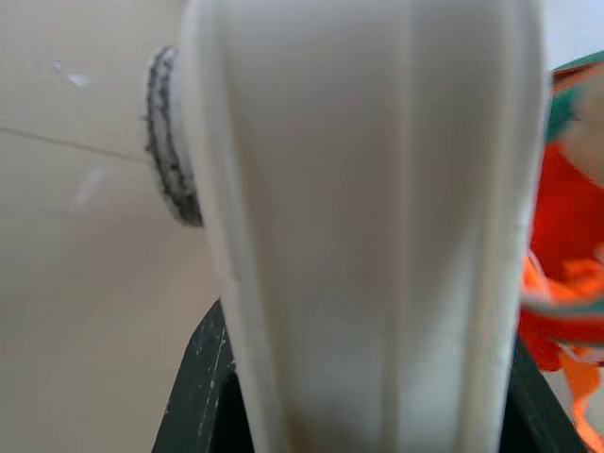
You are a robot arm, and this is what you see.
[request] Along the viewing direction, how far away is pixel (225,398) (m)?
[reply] Roughly 0.060 metres from the viewpoint.
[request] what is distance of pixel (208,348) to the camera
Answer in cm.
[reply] I'd estimate 6.6 centimetres.
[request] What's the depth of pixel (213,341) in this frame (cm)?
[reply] 6.7 centimetres, roughly.
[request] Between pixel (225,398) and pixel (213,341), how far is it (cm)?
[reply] It's about 1.0 centimetres.
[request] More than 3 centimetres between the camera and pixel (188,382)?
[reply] yep
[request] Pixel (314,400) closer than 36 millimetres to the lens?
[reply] nope
